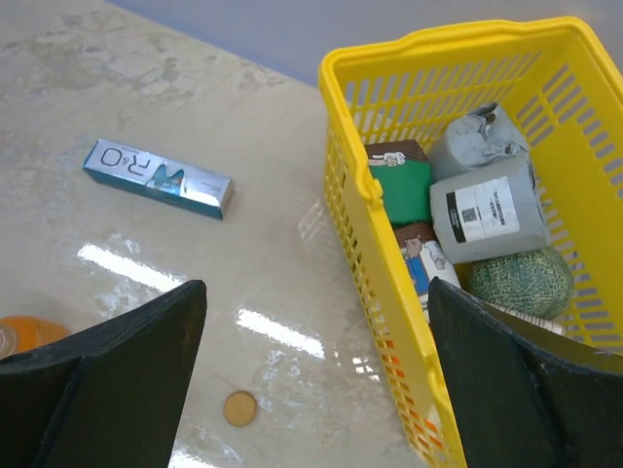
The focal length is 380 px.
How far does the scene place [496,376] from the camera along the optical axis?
0.299ft

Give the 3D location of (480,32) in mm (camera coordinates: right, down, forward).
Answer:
(168, -216, 395)

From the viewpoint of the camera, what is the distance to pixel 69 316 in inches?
18.78

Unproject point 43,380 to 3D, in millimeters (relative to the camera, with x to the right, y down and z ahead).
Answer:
(-45, 23, 62)

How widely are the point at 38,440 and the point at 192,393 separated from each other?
1.478 ft

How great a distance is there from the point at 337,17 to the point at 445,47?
197 mm

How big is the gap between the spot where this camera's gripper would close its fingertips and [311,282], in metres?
0.387

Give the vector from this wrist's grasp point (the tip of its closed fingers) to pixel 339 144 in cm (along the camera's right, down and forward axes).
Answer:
(2.0, -10.4, 19.9)

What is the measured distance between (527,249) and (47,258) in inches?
23.45

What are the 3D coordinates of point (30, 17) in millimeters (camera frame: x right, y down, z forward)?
(-456, -352, 600)

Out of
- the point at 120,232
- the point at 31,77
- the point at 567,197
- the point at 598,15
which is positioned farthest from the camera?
the point at 31,77

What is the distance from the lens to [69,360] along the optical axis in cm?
7.0

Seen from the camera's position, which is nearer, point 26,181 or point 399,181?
point 399,181

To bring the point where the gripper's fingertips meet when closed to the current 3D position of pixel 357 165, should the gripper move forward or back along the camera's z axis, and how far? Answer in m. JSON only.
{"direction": "forward", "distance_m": 0.172}

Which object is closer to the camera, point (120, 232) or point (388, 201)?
point (388, 201)

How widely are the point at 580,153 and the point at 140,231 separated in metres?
0.567

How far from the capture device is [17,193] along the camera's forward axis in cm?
51.3

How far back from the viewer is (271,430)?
1.544ft

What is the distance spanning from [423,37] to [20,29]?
62.0cm

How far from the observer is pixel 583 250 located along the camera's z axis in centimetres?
47.6

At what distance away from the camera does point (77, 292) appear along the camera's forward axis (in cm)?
48.7

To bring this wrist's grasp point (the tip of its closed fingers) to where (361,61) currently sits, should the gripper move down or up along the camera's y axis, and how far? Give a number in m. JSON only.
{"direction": "up", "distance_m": 0.187}

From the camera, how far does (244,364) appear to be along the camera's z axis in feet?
1.606

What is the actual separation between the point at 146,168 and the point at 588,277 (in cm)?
58.9

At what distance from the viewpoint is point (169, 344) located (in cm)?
11.3

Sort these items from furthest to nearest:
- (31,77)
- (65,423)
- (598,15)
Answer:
(31,77)
(598,15)
(65,423)

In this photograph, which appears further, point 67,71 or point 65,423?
point 67,71
